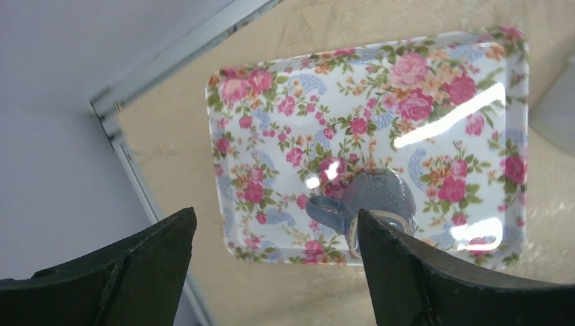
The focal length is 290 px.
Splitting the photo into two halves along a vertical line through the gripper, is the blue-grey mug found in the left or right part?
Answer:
Right
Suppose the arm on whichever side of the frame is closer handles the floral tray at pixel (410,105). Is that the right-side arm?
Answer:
Yes
